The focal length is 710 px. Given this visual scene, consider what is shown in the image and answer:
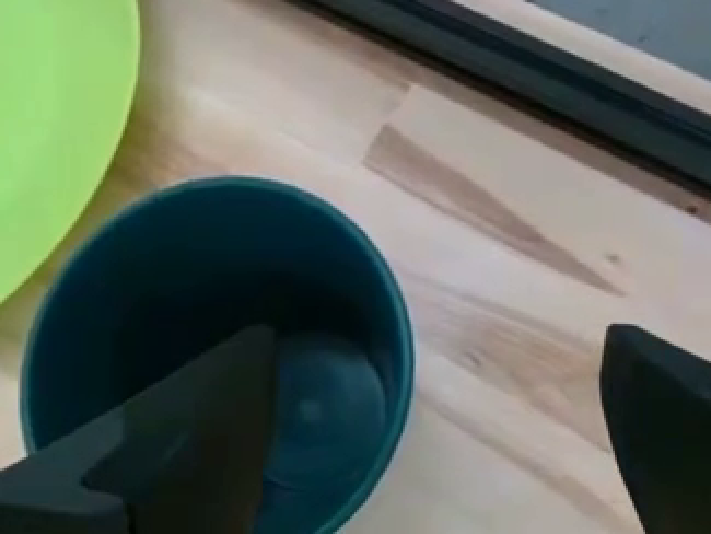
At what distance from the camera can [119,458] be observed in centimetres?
6.6

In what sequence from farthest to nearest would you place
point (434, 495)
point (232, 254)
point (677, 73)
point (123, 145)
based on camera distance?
point (123, 145)
point (677, 73)
point (434, 495)
point (232, 254)

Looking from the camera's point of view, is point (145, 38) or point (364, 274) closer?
point (364, 274)

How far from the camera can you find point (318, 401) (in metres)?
0.25

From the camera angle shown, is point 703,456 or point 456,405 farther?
point 456,405

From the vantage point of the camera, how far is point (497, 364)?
9.58 inches

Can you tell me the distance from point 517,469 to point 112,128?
19.5 cm

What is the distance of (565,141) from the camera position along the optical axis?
26.3 cm

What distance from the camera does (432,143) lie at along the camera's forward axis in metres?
0.27

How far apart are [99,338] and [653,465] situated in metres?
0.13

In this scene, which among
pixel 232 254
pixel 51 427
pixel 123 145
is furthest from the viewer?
pixel 123 145

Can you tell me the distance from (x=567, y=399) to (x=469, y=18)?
5.67 inches

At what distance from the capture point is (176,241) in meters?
0.18

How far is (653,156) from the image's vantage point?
0.25 meters

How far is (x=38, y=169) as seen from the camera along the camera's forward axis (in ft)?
0.95

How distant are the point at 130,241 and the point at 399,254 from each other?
11.7 centimetres

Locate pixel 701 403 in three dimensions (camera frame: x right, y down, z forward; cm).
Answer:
(3.8, 1.5, 7.6)

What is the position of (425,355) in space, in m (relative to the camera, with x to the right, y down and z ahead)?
(0.025, 0.031, 0.248)

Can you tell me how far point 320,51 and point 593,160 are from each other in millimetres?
118

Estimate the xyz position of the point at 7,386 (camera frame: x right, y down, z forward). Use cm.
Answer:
(-12.7, 4.4, 26.4)

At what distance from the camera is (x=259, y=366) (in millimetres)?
94

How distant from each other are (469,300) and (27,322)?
0.543 ft
